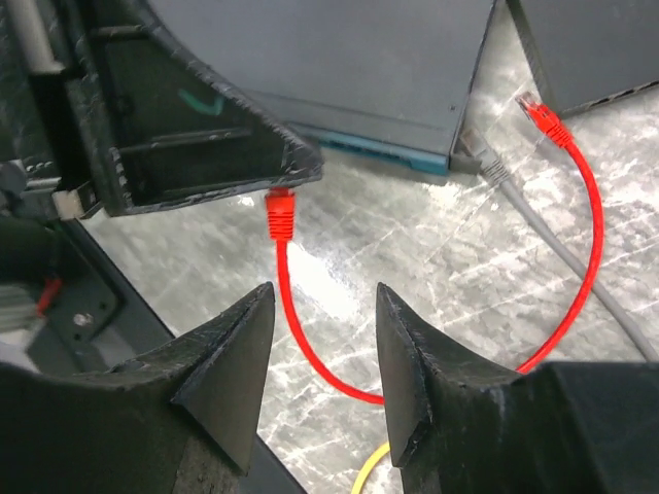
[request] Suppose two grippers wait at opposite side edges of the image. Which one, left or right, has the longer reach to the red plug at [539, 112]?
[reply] Left
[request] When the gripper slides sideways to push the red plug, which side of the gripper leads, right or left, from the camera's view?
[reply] Right
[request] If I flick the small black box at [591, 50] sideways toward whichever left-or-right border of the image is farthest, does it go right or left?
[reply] Left
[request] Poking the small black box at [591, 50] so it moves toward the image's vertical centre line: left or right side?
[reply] Right
